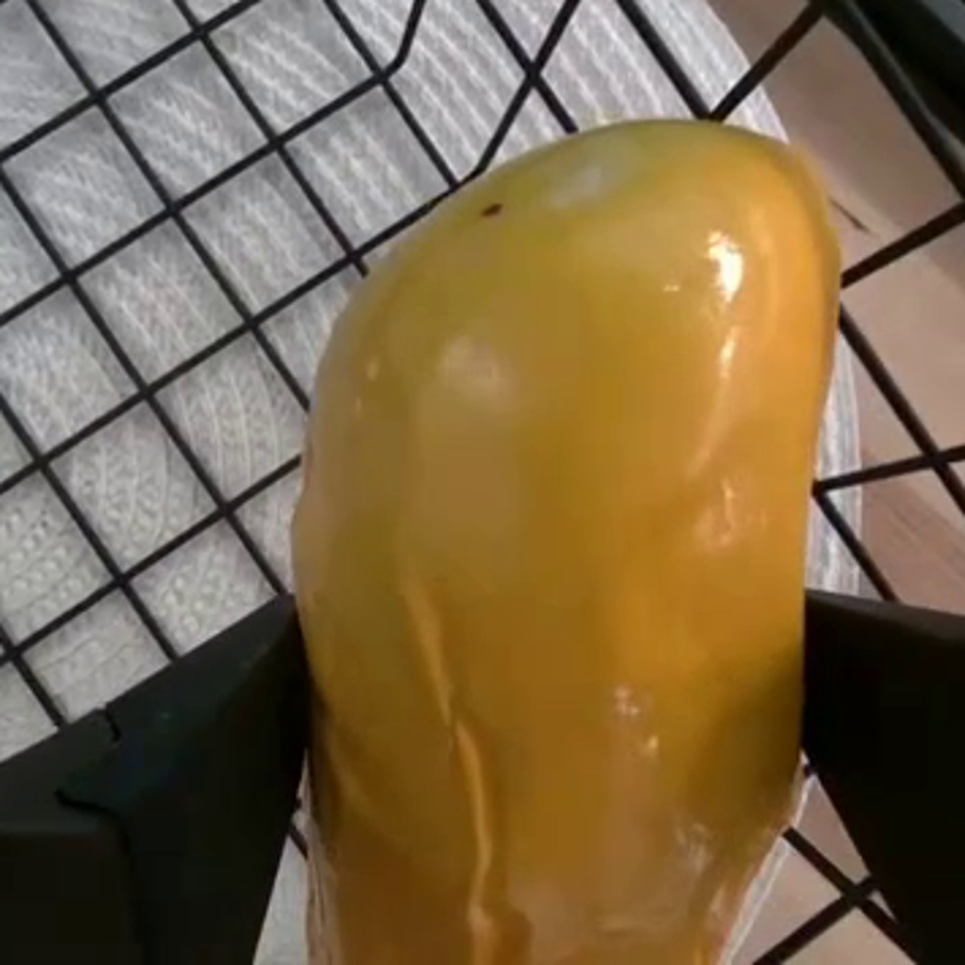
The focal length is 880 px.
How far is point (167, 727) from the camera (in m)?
0.069
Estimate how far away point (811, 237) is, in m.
0.085
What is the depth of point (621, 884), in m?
0.081
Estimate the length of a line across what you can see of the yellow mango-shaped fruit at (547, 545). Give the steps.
Actual span ≈ 5.1 cm
Edge pixels: (294, 526), (803, 566)
Apparent span = √((803 - 294)² + (566 - 526)²) = 511 px
